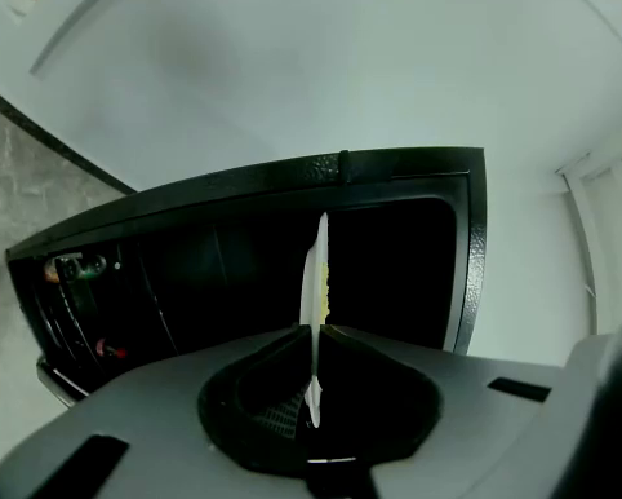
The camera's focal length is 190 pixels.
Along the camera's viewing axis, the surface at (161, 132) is 14.8 inches out.
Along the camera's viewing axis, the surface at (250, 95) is 14.8 inches out.
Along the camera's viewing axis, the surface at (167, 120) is 14.2 inches out.
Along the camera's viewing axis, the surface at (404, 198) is 4.7 inches out.
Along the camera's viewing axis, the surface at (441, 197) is 4.6 inches out.
